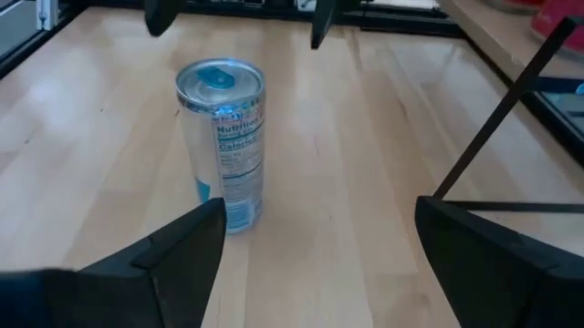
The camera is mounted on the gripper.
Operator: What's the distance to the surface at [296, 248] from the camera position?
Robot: 9.8 inches
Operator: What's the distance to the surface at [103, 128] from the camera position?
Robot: 12.8 inches
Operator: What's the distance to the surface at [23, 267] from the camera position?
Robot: 8.6 inches
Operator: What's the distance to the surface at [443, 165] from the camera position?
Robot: 12.9 inches
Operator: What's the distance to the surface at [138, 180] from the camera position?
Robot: 11.1 inches
